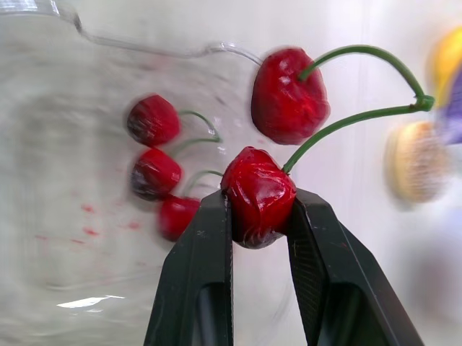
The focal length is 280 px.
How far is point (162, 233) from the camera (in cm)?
18.5
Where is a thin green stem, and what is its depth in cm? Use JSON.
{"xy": [199, 174], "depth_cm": 19.6}
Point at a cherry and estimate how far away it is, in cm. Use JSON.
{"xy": [291, 108], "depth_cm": 10.2}
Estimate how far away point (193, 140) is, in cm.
19.4
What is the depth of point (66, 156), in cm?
15.9
